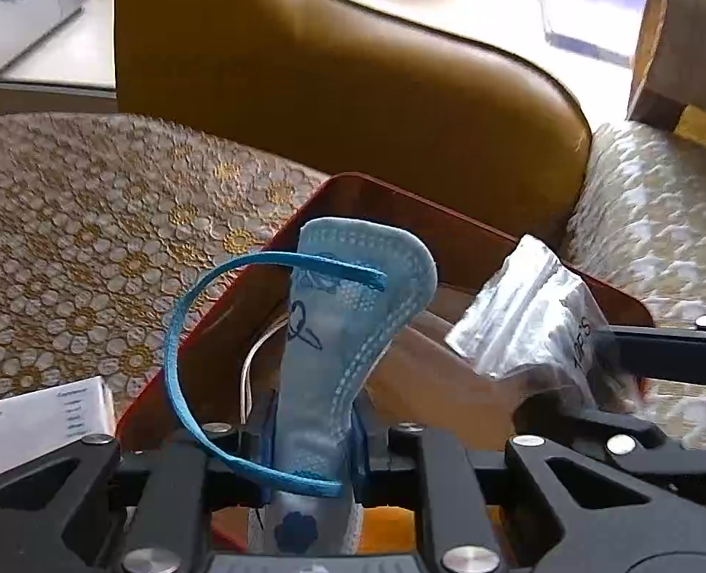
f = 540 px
Q1. What distance separates the spot at 212,129 from the camera? No need to be exact. Say it as you would aloud.
A1. six hundred fifty-five millimetres

Q2. Order the spot at 67,331 and the spot at 651,135 by distance to the camera: which is closest?
A2. the spot at 67,331

Q3. What's the camera-distance offset of the spot at 30,35 beyond the spot at 353,170? No need to be exact. Say it as you would aloud.
A3. seven hundred eighty-three millimetres

